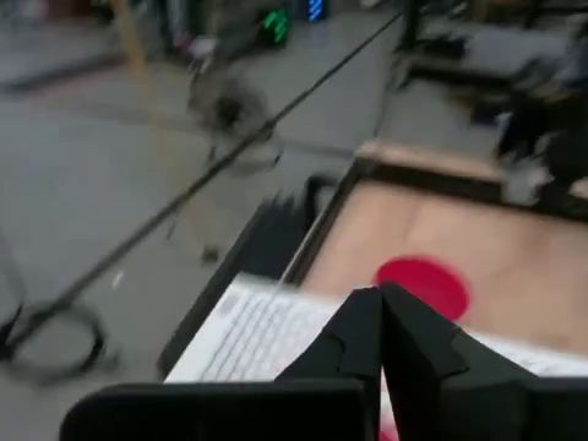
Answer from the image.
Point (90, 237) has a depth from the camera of 204.1 cm.
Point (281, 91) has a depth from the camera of 371.2 cm.
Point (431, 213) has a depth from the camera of 68.1 cm.
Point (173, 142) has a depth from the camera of 286.8 cm.
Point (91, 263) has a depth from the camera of 188.2 cm.
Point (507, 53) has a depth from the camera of 99.3 cm.
